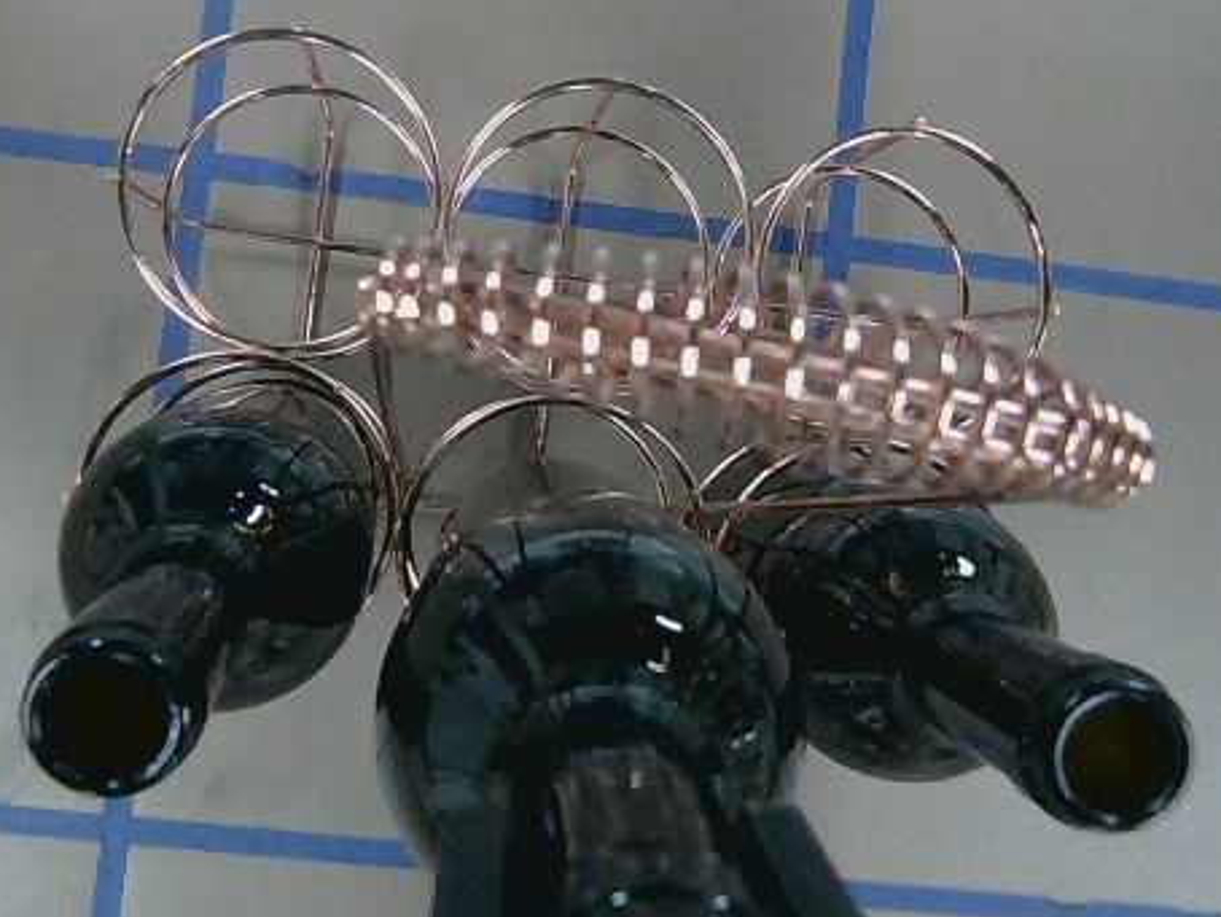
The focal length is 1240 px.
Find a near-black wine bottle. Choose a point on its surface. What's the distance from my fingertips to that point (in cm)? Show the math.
Where the fingertips would meet: at (627, 881), depth ≈ 16.0 cm
Near-black wine bottle: at (584, 679), depth ≈ 18.7 cm
Ahead = object depth − fingertip depth = 18.7 − 16.0 = 2.7 cm
Right of the fingertips ≈ -0.5 cm
Down from the fingertips ≈ -2.0 cm
Straight-line distance = √(ahead² + right² + down²) = √(2.7² + (-0.5)² + (-2.0)²) = 3.4 cm
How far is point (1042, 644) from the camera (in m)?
0.227
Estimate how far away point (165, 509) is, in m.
0.260
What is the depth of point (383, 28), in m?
0.451
